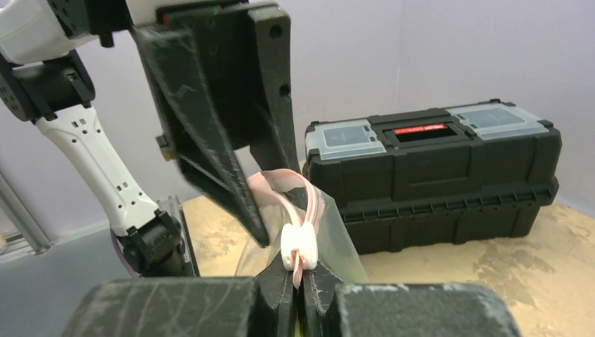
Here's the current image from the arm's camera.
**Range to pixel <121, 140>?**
695 millimeters

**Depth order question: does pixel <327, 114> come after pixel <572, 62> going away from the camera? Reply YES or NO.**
YES

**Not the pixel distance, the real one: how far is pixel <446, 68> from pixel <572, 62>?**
279 millimeters

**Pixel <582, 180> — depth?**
592 millimeters

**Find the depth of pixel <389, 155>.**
464 millimeters

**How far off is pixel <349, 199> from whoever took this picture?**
492 millimeters

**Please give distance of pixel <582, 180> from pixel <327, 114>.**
603 millimeters

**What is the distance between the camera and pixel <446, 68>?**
794 millimeters

